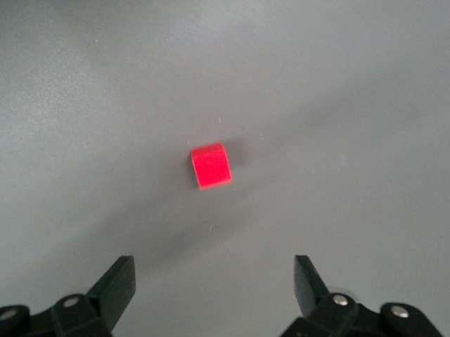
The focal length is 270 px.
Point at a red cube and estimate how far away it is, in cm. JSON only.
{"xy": [209, 161], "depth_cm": 27.9}
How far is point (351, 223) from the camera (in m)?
0.37
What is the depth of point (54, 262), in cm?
32.3
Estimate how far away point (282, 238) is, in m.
0.36
